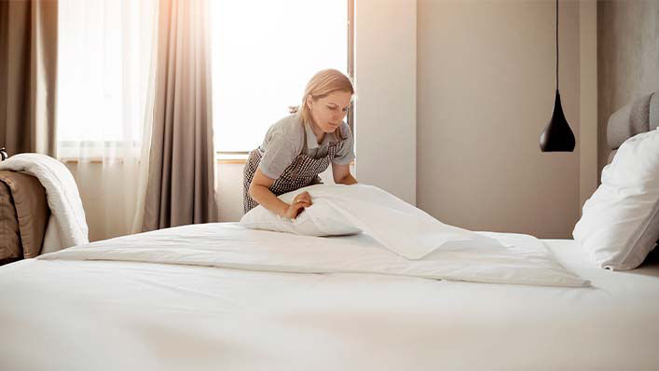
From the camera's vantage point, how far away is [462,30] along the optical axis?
3.35 meters

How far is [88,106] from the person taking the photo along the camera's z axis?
12.0 feet

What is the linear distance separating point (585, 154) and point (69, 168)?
355 cm

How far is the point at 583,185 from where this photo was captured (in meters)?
3.24

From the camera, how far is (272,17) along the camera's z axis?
12.0 ft

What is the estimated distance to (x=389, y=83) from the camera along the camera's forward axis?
331 cm

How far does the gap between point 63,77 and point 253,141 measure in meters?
1.44

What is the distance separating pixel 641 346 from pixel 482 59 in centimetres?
288

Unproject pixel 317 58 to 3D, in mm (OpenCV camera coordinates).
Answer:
(-86, -905, 3623)

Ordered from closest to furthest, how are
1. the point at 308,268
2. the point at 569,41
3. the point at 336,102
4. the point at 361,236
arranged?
the point at 308,268 < the point at 361,236 < the point at 336,102 < the point at 569,41

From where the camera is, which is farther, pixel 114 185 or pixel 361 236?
pixel 114 185

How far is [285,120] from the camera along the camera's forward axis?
70.7 inches

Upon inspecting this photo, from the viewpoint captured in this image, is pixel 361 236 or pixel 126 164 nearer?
pixel 361 236

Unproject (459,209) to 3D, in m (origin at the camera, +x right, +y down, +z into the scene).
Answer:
(0.86, 0.16, 3.39)

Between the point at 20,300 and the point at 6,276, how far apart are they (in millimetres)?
137

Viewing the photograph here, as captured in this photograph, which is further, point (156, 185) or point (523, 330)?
point (156, 185)

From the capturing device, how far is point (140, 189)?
3.60 meters

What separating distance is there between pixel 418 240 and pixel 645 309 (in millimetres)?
460

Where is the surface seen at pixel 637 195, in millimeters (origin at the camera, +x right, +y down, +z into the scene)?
(689, 22, 1142)

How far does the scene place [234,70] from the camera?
371 centimetres

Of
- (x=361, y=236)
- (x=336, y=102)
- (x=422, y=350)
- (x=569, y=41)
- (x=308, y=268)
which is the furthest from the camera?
(x=569, y=41)

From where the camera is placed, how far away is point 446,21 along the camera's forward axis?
3.37m

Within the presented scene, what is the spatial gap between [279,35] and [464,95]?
4.51ft
